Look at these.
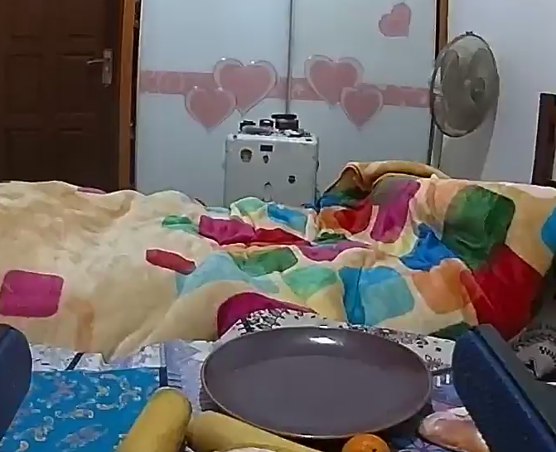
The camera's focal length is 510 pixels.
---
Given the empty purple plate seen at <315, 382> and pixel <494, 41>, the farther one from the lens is pixel <494, 41>.
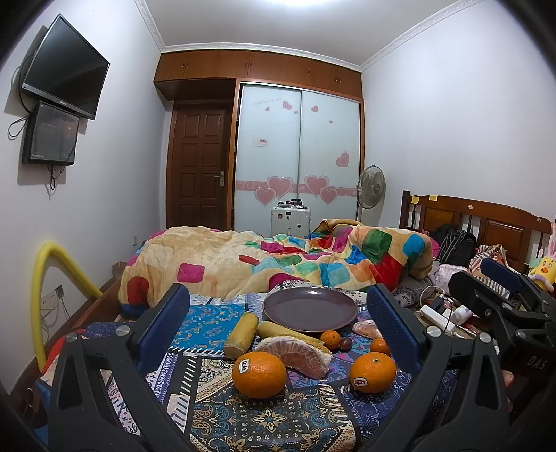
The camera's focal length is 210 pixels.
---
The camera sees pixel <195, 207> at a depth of 2.66 m.
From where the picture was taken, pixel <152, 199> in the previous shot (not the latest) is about 1.14 m away.
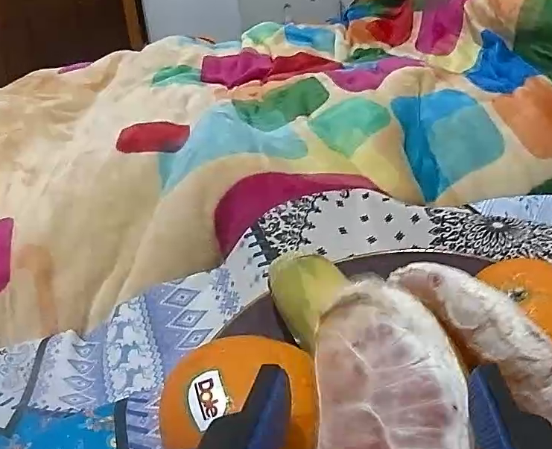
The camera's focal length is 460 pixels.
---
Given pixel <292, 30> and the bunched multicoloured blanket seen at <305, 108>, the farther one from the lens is pixel <292, 30>.
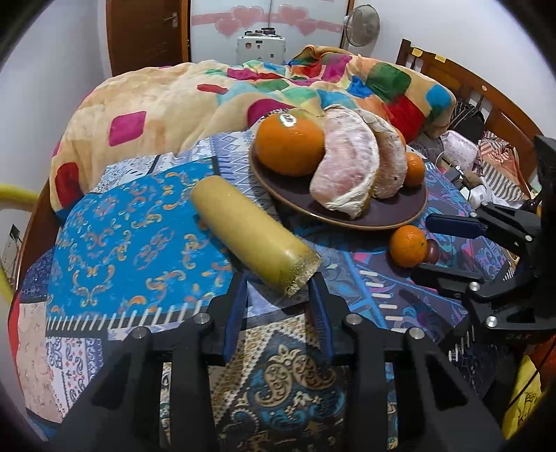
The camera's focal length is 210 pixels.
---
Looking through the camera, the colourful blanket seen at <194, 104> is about 0.38 m away.
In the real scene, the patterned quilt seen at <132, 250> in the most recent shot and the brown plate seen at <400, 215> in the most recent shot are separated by 0.23 m, point to point.
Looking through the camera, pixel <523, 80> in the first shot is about 1.84 m away.
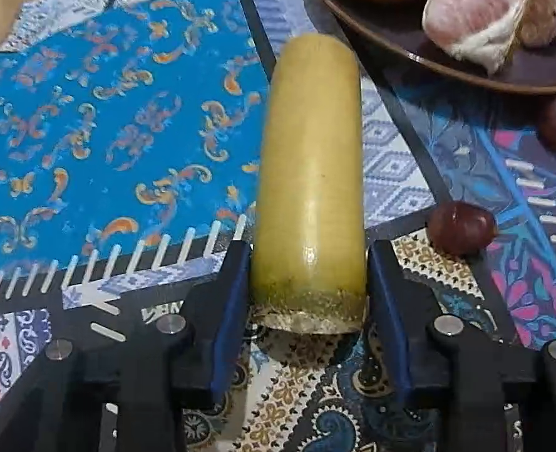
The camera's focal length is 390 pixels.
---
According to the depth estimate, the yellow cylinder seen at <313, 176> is 0.12 m from the camera.
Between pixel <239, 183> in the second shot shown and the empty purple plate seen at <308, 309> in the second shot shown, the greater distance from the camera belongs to pixel <239, 183> in the second shot shown.
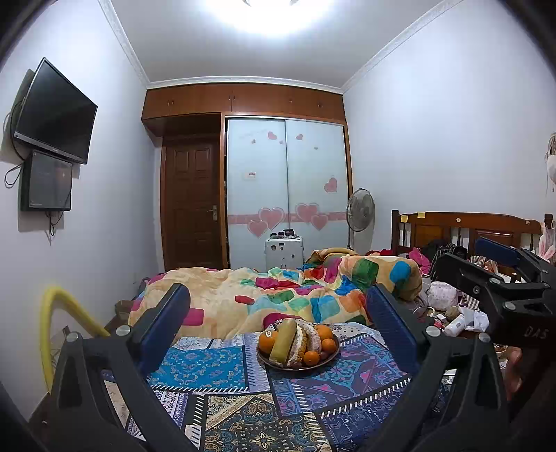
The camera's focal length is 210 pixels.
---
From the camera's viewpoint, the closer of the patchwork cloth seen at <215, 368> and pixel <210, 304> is the patchwork cloth seen at <215, 368>.
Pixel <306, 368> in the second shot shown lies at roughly 0.24 m from the camera.
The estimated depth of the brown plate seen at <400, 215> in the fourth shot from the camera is 0.17 m.
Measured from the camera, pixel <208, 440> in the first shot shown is 0.32 m away.
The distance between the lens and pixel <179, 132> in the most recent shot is 2.49 m.
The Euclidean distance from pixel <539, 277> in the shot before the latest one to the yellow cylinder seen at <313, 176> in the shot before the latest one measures 0.10 m.
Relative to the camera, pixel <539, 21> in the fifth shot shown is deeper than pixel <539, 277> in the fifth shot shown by 0.02 m.
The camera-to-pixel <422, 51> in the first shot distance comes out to 2.33 m.
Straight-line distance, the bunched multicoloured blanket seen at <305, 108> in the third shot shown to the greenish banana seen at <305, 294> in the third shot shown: 0.37 m.
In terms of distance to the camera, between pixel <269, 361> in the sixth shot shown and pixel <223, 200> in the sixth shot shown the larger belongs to pixel <223, 200> in the sixth shot shown.
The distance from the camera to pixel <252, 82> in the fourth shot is 0.55 m.
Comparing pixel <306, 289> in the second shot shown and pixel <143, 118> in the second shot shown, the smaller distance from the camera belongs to pixel <306, 289> in the second shot shown.
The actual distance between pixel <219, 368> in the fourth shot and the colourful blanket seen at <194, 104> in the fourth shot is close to 0.46 m.
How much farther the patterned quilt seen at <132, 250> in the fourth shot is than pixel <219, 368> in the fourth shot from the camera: 0.04 m.
